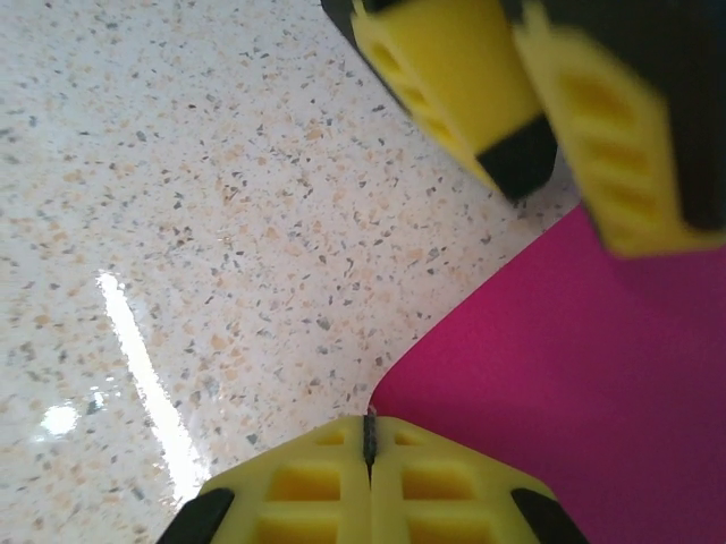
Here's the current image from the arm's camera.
The distance from the camera to the table seen at (x=170, y=227) is fourteen centimetres.
The photo places the surface at (x=236, y=315) at a depth of fourteen centimetres.
Taking depth into account, the surface at (x=288, y=104) and the table seen at (x=170, y=227) are six centimetres apart.
The real-world distance between the surface at (x=89, y=414) and the surface at (x=379, y=133) is approximately thirteen centimetres.
From the look of it, the surface at (x=320, y=328) is fourteen centimetres from the camera.
